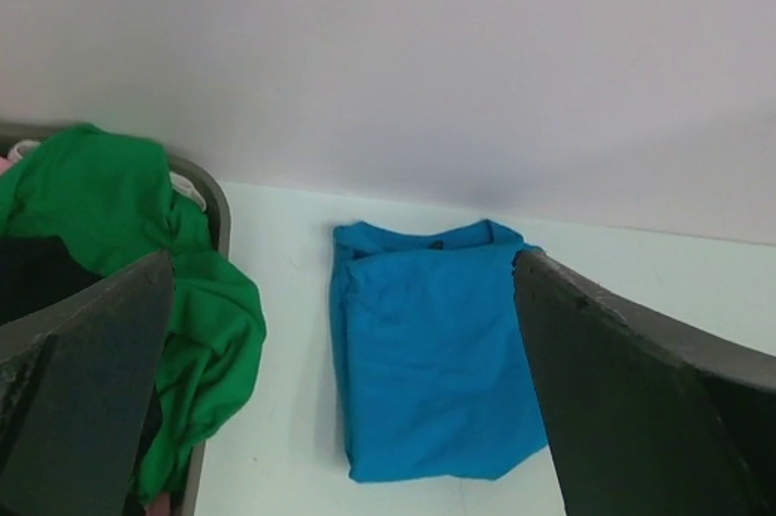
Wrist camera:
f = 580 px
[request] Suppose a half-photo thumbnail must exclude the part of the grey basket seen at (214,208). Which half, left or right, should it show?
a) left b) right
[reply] b)
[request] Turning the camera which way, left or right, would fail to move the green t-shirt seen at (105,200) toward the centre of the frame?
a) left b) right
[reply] b)
